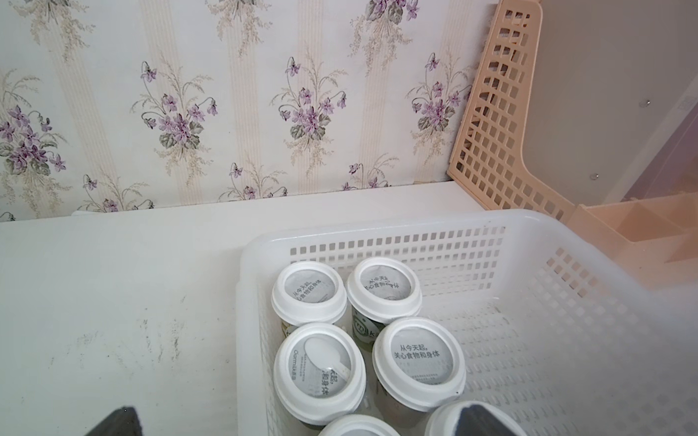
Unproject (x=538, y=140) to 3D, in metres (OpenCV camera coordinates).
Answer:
(0.273, -0.105, 0.545)

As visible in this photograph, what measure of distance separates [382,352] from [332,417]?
61mm

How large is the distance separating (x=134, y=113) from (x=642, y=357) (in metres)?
0.640

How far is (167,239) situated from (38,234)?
0.636 feet

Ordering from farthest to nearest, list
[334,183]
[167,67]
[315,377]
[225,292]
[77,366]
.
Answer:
[334,183]
[167,67]
[225,292]
[77,366]
[315,377]

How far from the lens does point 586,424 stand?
33.4 cm

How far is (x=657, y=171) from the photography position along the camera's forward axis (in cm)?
46.3

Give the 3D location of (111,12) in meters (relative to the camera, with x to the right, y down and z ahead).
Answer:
(-0.308, -0.250, 0.401)

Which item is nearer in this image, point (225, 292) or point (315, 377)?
point (315, 377)

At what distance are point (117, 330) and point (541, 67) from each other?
0.659m

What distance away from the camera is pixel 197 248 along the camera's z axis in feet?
1.463

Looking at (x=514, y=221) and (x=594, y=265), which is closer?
(x=594, y=265)

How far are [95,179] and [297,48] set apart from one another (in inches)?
14.73

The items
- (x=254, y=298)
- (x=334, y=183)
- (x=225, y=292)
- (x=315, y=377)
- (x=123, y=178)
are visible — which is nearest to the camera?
(x=315, y=377)

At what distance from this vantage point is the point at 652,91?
43.1 cm

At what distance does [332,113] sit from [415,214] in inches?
8.25

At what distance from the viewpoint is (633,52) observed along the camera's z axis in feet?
1.462

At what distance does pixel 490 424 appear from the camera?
3.37 inches

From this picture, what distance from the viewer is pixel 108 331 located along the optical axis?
33.1 cm

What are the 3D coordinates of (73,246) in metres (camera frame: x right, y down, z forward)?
(-0.393, 0.038, 0.420)

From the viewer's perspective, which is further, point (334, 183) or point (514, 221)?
point (334, 183)

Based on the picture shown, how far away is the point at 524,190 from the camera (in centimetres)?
53.5

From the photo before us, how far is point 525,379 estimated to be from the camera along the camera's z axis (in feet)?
1.180
